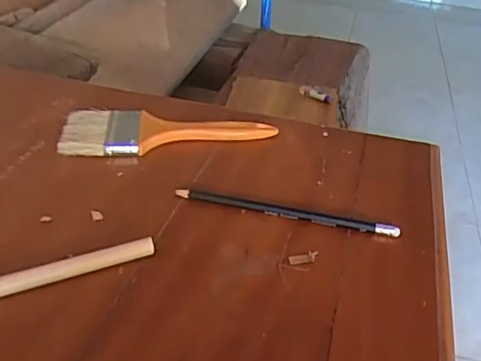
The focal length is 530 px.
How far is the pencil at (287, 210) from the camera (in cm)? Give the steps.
Edge pixels: (175, 191), (401, 233)
Real size parallel to the image plane: about 17.7 cm
Size in pixels = sqrt((401 - 175)^2 + (233 - 191)^2) = 230 px
Distance from the camera = focal length * real size / size in pixels = 530 * 17.7 / 230 = 40.8 cm
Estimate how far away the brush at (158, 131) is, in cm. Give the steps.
Edge pixels: (61, 131), (278, 131)
Real size parallel to the image plane: about 20.0 cm
Size in pixels = 278 - 61 = 217 px
Distance from the camera = focal length * real size / size in pixels = 530 * 20.0 / 217 = 48.8 cm
